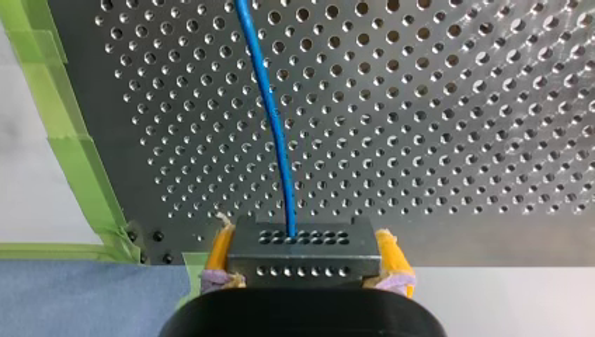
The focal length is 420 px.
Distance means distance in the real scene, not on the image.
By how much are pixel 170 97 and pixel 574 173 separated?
32.6cm

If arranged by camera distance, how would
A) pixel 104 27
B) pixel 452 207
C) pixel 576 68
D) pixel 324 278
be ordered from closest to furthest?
pixel 324 278
pixel 576 68
pixel 104 27
pixel 452 207

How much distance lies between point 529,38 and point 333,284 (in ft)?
0.841

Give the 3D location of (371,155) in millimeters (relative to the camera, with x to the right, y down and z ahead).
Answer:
(59, -21, 345)

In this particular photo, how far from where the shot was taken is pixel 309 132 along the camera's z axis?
34.1 centimetres

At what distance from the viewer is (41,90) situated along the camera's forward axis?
1.154 feet

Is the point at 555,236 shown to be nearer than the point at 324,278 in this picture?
No

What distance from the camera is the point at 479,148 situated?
329 mm

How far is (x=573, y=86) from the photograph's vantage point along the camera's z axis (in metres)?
0.294

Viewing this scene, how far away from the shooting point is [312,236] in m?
0.117

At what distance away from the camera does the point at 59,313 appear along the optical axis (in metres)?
0.546

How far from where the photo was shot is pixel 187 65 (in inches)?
12.70

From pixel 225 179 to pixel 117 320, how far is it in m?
0.301

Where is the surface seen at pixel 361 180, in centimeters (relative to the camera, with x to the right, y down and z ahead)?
(5.3, 0.0, 36.0)

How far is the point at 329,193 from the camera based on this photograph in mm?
371

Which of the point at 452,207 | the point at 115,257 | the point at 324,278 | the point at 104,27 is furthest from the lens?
the point at 115,257

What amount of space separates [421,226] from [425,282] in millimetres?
77

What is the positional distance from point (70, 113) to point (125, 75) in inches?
2.69

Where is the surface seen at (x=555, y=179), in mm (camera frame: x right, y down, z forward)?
(202, -1, 335)

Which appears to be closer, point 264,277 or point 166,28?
point 264,277

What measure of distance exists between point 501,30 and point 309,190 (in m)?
0.189

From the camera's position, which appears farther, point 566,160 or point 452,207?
point 452,207

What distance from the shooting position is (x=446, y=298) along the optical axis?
0.431 m
